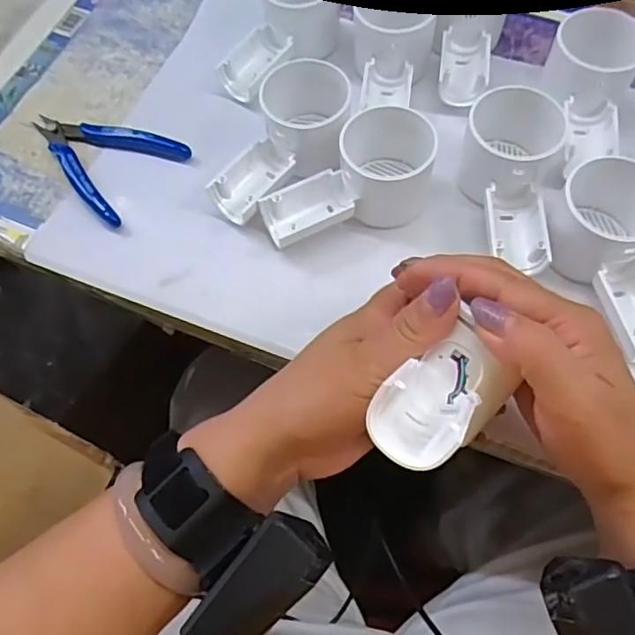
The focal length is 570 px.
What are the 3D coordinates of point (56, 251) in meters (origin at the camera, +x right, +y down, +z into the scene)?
(-0.175, -0.044, 0.383)

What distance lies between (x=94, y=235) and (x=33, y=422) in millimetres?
130

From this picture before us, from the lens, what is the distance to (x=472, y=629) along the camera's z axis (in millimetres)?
444

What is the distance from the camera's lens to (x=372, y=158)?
1.287 feet

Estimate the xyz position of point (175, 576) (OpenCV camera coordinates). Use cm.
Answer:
(-6.6, 11.9, 26.3)

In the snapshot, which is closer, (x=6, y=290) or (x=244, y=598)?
(x=244, y=598)

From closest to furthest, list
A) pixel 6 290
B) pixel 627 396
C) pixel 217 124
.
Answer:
pixel 627 396 < pixel 217 124 < pixel 6 290

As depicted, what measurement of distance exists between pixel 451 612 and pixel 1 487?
1.153 feet

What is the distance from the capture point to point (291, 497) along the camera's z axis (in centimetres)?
51.9

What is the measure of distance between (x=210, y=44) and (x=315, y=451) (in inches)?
13.84

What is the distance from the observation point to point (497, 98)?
370 mm

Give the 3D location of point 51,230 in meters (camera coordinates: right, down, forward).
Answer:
(-0.183, -0.060, 0.393)

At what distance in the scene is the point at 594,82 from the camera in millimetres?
381

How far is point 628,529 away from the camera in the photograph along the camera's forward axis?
0.25m

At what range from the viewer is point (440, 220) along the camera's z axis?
0.38 metres

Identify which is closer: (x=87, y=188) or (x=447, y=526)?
(x=87, y=188)

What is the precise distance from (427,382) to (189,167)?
250 mm

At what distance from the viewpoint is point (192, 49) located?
461 mm

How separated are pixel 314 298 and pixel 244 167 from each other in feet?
0.34

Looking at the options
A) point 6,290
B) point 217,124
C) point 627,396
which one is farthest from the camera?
point 6,290

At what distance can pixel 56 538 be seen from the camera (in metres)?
0.27

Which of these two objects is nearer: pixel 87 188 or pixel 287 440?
pixel 287 440

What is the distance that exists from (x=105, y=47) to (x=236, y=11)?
0.377 feet
